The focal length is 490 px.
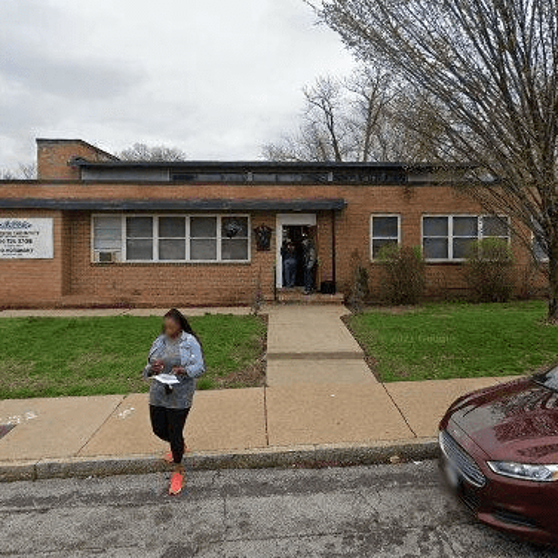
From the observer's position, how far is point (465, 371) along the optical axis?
747cm

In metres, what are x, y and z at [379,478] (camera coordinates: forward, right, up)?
(4.72, 0.93, -1.82)

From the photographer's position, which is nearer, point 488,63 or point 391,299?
point 488,63

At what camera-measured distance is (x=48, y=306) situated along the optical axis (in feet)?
46.3

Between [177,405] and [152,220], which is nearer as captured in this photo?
[177,405]

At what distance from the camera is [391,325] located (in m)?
10.5

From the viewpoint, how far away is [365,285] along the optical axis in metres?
14.1

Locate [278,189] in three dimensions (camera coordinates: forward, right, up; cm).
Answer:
(1483, -1, 277)

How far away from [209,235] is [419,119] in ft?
23.8

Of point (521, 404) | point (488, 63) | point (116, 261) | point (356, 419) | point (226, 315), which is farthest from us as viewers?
point (116, 261)

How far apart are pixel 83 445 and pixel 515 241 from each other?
45.2ft

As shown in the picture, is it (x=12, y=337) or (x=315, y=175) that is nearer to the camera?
(x=12, y=337)

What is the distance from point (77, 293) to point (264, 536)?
12.3 metres

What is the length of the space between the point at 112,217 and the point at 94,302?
8.24ft

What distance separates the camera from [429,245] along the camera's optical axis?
15173mm

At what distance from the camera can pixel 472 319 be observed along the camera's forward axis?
1095cm

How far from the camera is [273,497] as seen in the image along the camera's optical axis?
4.42 metres

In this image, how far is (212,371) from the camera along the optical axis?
304 inches

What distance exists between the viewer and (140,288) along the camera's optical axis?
1457cm

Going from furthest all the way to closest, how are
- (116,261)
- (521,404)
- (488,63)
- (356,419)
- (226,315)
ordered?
(116,261) → (226,315) → (488,63) → (356,419) → (521,404)

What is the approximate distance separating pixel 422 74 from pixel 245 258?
7533 mm

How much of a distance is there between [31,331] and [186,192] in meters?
5.93

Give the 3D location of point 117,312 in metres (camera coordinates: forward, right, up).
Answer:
(13.23, -4.22, -0.83)
